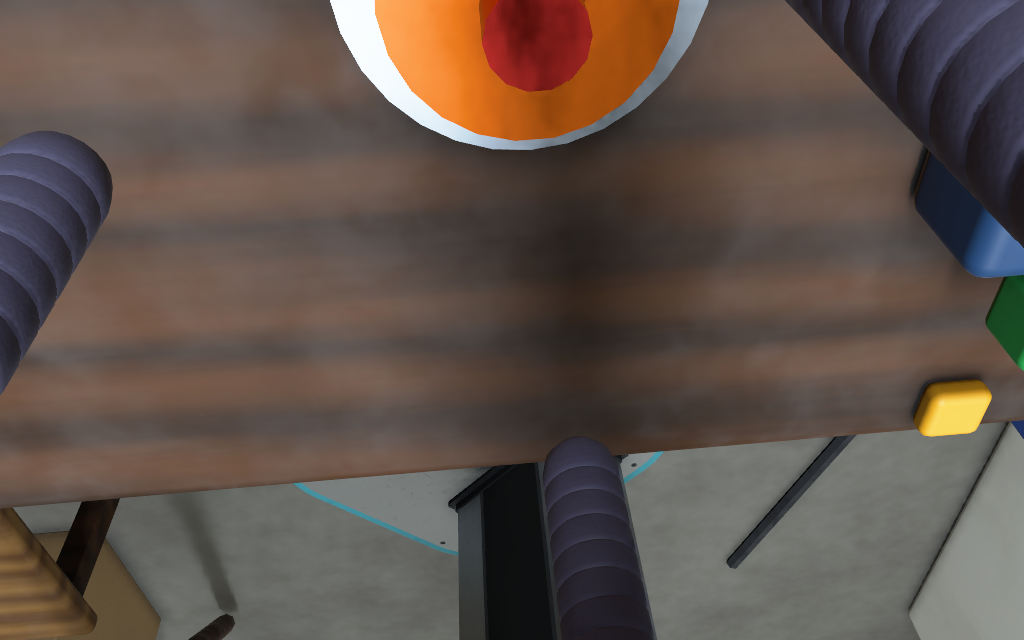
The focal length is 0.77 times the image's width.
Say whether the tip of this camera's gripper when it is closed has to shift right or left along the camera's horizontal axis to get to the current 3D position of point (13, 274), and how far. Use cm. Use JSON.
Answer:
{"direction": "left", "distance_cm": 5.6}

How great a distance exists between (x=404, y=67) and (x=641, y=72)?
65 millimetres

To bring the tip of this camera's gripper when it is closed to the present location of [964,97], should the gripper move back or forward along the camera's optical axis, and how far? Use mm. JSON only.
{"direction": "back", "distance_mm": 81}

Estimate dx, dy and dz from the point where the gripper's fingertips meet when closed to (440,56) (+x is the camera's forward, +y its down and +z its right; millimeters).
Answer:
(73, -53, -13)

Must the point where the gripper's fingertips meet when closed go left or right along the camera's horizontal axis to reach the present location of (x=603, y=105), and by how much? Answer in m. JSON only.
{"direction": "right", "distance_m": 0.032}

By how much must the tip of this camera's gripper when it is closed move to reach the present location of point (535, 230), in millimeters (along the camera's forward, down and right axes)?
(156, -15, 15)

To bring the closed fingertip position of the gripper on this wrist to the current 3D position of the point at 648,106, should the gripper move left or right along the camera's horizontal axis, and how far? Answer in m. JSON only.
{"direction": "right", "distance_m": 0.052}

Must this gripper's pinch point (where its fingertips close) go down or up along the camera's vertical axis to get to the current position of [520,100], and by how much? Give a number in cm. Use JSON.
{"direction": "up", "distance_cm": 4.3}

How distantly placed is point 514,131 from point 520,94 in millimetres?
11

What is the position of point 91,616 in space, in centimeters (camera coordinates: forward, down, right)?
(104.5, 39.2, -55.7)

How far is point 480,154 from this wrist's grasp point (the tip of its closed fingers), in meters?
0.14

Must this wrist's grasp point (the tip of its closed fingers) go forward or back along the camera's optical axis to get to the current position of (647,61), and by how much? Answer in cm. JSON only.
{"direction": "forward", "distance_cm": 7.8}

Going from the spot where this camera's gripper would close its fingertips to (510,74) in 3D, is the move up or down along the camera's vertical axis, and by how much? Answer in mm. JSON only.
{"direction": "up", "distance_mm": 41}

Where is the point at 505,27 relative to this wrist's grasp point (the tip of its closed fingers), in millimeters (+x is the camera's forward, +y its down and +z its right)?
(43, -49, 5)

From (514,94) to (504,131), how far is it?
1.2 centimetres

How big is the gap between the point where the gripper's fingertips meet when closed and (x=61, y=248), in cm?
6.4

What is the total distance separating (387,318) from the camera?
31.9cm

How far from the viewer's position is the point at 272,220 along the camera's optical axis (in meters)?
0.28

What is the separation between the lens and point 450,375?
0.34 meters

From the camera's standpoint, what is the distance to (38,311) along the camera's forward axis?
10.2 centimetres
